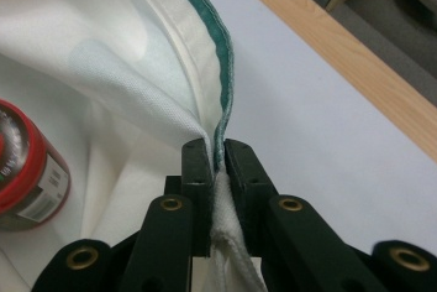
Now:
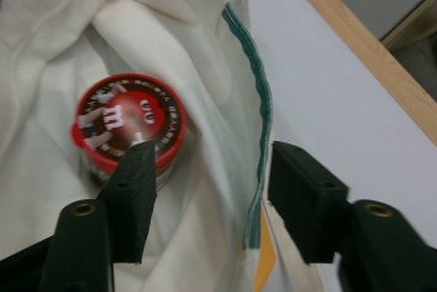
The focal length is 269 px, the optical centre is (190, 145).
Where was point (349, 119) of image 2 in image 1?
[274, 89]
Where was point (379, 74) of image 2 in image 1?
[309, 32]
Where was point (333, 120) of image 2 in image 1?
[256, 93]
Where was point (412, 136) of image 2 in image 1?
[344, 94]
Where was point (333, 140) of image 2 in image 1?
[257, 116]
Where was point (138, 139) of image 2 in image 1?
out of view
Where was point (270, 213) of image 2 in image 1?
hidden
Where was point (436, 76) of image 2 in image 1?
[398, 16]
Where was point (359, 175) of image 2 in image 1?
[287, 148]
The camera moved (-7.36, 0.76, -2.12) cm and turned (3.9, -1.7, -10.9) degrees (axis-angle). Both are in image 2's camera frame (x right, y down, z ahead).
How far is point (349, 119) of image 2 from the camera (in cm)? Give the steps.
Same point in image 1: (274, 89)
Lens distortion: small
With the camera's turn undone = (274, 89) rotated by (-3.9, 1.7, 10.9) degrees = (289, 125)
Parallax in x = 289 − 349 = -60 px
Pixels from centre = 289 − 190 = 99 px
Depth = (focal length × move right − pixels from centre × move ahead) / parallax = (269 × (-7.36) − 99 × (-2.12)) / (-60) = (-1979.84 − (-209.88)) / (-60) = -1769.96 / (-60) = 29.5 cm
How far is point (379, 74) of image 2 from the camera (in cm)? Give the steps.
Same point in image 1: (309, 32)
Lens distortion: small
With the camera's turn undone = (309, 32) rotated by (-3.9, 1.7, 10.9) degrees = (333, 76)
Parallax in x = 333 − 379 = -46 px
Pixels from centre = 333 − 190 = 143 px
Depth = (focal length × move right − pixels from centre × move ahead) / parallax = (269 × (-7.36) − 143 × (-2.12)) / (-46) = (-1979.84 − (-303.16)) / (-46) = -1676.68 / (-46) = 36.4 cm
